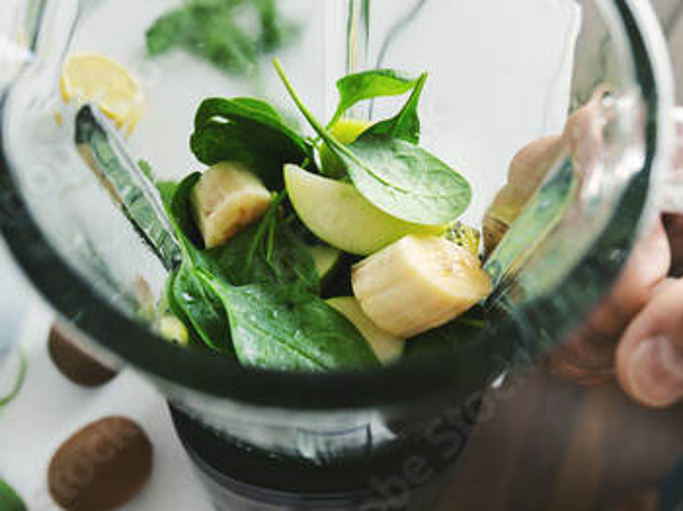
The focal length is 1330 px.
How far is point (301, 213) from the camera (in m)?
0.516
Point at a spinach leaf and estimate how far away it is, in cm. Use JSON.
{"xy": [397, 172], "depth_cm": 51.8}
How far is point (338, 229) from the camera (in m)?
0.519
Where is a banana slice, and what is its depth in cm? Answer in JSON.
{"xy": [418, 285], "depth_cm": 48.4}
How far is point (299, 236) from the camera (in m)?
0.533
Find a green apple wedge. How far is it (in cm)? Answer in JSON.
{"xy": [346, 215], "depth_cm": 51.9}
